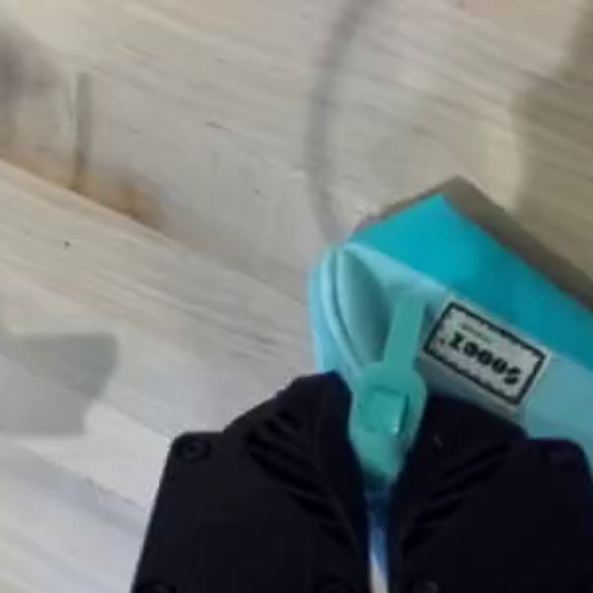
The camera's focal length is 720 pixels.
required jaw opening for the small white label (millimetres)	18
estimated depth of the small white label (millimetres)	201
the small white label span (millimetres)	31
